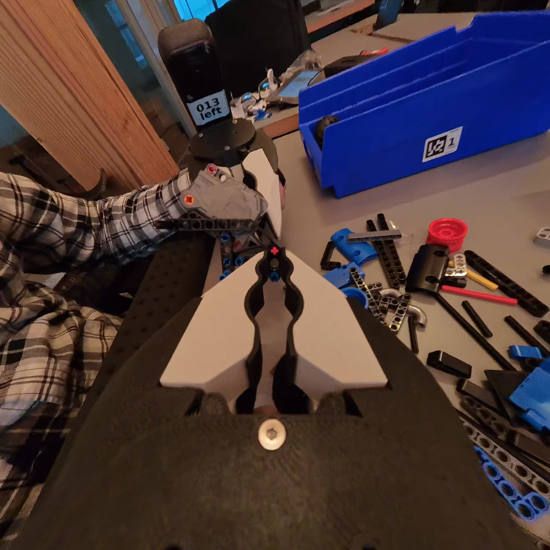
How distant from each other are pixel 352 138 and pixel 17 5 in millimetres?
570

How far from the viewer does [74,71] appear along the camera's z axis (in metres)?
0.43

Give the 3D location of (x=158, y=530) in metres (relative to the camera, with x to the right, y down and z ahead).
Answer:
(-0.019, 0.042, 0.038)

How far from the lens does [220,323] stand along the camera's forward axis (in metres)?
0.08

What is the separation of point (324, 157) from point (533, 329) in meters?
0.25

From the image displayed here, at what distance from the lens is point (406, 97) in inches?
9.44

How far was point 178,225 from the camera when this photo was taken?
140 mm

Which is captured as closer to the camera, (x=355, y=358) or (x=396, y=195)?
(x=355, y=358)

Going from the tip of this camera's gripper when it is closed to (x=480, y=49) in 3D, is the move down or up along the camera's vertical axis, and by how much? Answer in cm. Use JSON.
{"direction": "up", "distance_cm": 32.4}

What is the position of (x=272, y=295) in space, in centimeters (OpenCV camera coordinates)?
(-0.2, 2.3, 26.2)

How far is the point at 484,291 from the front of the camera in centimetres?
19.2

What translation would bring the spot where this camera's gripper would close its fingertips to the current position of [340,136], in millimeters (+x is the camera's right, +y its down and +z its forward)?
(74, -144, 112)

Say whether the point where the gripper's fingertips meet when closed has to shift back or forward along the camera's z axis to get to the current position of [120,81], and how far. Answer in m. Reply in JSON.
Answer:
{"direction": "forward", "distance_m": 0.388}

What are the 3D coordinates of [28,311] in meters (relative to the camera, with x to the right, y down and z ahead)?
(-0.260, 0.039, 0.244)

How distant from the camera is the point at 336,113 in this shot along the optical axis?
416mm

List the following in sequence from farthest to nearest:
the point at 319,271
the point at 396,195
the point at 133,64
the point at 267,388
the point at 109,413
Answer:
1. the point at 133,64
2. the point at 396,195
3. the point at 319,271
4. the point at 267,388
5. the point at 109,413

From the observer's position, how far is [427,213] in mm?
266

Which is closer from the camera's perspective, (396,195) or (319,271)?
(319,271)

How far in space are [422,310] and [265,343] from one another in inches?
5.52

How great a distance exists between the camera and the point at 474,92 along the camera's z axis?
9.56 inches

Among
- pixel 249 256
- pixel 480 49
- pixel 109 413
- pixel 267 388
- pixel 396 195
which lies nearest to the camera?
pixel 109 413

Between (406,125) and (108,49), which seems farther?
(108,49)

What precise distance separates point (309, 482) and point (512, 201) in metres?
0.33

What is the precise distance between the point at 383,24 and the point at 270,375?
1.49m

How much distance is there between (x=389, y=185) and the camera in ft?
1.05

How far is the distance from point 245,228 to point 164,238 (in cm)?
27.4

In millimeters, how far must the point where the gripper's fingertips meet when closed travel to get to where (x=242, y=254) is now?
23
